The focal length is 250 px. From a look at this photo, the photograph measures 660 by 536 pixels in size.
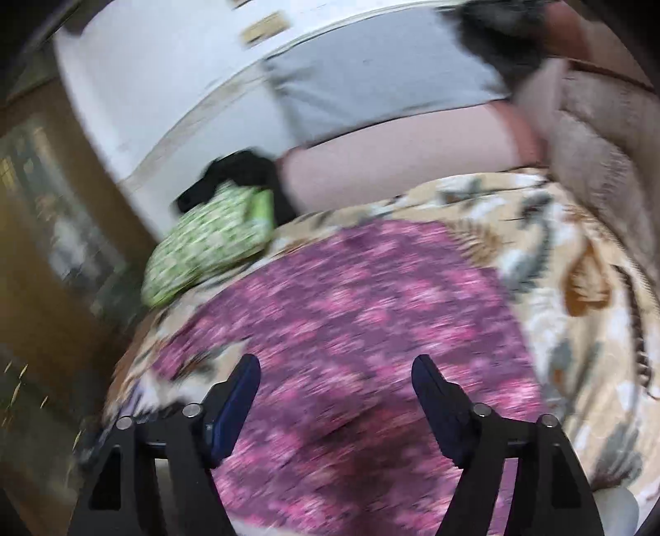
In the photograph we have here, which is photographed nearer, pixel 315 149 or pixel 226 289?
pixel 226 289

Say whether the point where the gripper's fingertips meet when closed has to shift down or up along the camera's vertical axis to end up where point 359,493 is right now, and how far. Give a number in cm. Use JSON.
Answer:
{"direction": "down", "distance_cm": 17.3}

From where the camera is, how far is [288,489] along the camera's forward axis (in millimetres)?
222

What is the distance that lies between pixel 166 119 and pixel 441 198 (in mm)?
1141

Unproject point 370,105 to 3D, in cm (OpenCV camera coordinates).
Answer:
(10.8, -51.8, 56.1)

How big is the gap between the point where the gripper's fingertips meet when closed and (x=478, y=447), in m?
0.09

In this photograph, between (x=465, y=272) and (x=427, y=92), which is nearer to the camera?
(x=465, y=272)

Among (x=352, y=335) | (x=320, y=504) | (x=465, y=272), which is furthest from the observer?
(x=352, y=335)

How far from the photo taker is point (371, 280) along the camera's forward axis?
1.415 ft

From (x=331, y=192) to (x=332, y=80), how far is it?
355 millimetres

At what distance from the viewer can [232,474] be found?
0.26 meters

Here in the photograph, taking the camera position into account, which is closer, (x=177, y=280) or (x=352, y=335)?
(x=352, y=335)

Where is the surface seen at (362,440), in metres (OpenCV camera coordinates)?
(0.034, 0.164, 0.246)

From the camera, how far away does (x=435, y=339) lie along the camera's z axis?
296 millimetres

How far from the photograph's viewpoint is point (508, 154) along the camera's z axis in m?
0.44

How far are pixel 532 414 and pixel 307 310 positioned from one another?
1.240 feet

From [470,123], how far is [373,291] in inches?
20.10

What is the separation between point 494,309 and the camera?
27.0cm

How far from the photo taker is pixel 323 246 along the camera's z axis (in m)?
0.56

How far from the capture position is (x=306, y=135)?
65.4cm

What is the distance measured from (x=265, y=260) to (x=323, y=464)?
54.4cm

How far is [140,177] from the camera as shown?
0.95 meters

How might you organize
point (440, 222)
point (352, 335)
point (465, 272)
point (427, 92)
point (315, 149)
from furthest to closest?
point (315, 149), point (427, 92), point (440, 222), point (352, 335), point (465, 272)

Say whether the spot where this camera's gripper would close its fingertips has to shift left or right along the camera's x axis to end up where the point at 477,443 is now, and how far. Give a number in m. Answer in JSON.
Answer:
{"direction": "right", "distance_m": 0.038}

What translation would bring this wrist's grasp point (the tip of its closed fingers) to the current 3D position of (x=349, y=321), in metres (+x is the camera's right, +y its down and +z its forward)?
(0.027, 0.009, 0.263)

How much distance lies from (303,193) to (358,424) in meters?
0.58

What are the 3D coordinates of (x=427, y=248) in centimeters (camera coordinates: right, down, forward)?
(16.2, -7.5, 40.5)
